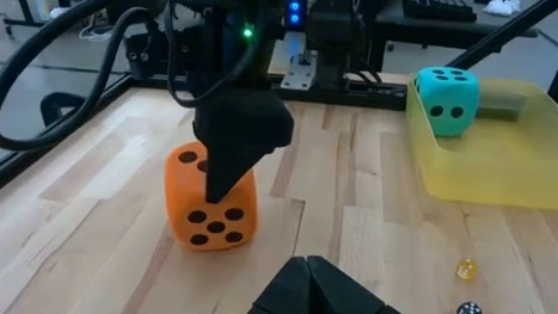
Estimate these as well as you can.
Which side edge of the image, right or left, would the translucent yellow bin near (525,161) reach if pushed sideways along the longest route out?
a: right b: left
b
If this photo were printed on thin paper and viewed through the back against a light, would the teal die near (445,85) appear to the right or left of the orange-red die near (212,227)?
a: right b: left
b
After rotating the image 180 degrees, would the orange-red die near (212,227) be shown higher than the teal die near (445,85)?
a: yes b: no
a
If the orange-red die near (212,227) should be pushed toward the teal die near (445,85), do the fingers go on its left or right side in the camera image?
a: right b: left
b
If the translucent yellow bin near (525,161) gets towed away from the middle of the image, which side goes first, left or right?
a: right b: left
a
